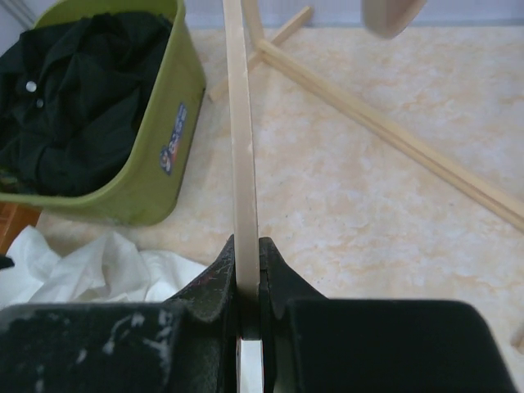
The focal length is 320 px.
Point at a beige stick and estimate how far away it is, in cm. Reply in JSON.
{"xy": [504, 205], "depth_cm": 41.2}
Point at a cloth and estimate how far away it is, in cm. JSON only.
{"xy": [77, 81], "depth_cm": 41.7}
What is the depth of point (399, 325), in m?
0.03
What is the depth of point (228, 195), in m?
0.53
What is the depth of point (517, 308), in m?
0.39
